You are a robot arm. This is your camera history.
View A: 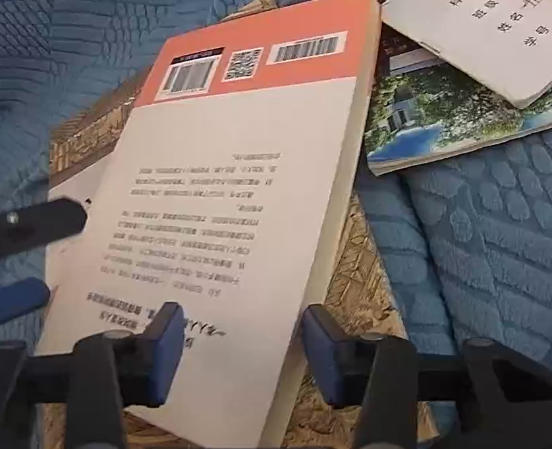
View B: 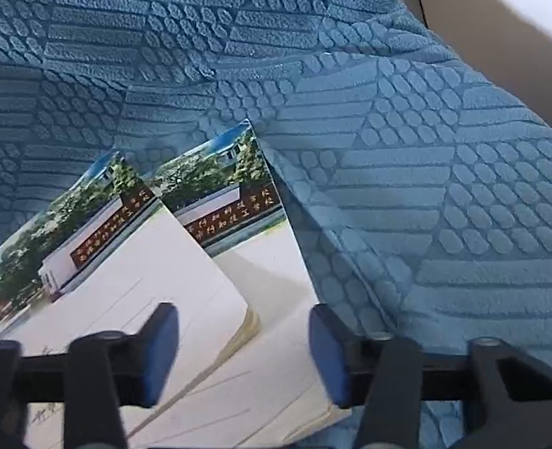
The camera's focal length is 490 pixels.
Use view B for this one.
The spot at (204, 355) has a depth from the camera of 184 millimeters.
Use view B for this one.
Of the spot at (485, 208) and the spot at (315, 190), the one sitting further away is the spot at (315, 190).
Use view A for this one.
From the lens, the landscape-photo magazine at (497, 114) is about 188 millimeters away.
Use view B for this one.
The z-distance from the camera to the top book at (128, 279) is 226 millimeters.
